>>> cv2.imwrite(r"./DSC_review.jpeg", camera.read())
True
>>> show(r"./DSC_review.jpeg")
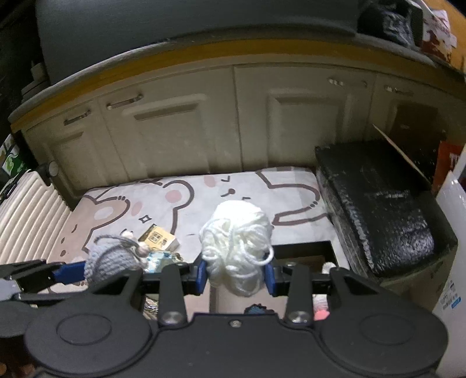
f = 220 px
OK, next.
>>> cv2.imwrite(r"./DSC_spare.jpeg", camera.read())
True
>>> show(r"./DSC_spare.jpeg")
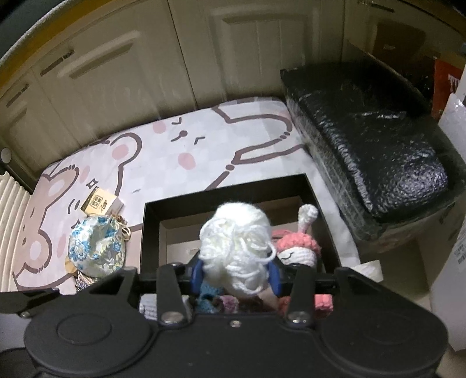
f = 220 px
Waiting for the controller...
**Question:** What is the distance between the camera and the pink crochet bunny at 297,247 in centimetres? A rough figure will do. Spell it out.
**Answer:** twenty-two centimetres

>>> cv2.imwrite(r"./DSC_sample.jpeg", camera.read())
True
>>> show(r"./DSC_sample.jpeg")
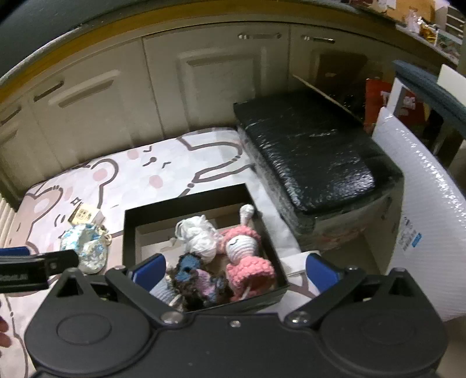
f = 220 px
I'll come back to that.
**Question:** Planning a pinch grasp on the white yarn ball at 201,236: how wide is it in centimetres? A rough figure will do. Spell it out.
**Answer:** seven centimetres

